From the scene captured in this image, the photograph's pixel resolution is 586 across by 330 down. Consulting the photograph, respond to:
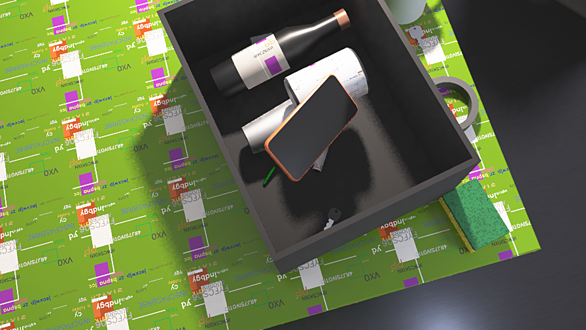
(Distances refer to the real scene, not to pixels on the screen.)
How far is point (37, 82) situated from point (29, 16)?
0.14 meters

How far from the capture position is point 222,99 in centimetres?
96.3

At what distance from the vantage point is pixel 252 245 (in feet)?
2.93

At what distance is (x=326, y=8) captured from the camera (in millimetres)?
1004

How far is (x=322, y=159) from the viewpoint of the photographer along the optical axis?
912mm

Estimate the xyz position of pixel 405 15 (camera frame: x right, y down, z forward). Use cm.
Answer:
(19.1, -25.3, 96.4)

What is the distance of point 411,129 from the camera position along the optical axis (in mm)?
933

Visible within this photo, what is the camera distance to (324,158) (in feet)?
3.00

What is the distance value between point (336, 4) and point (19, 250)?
66.8cm

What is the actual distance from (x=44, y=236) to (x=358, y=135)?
53.0 centimetres

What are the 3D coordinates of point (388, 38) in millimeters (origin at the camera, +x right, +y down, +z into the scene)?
(141, -187, 843)

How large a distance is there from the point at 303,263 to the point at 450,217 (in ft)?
0.78

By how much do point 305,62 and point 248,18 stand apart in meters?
0.12

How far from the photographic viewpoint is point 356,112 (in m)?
0.82

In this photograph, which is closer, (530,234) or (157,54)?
(530,234)

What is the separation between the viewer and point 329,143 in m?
0.80

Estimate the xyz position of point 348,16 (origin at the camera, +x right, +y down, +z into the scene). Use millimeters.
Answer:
(96, -255, 977)

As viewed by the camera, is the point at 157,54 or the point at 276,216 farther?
the point at 157,54

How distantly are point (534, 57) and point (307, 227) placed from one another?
1.35 metres

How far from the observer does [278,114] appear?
0.89 meters
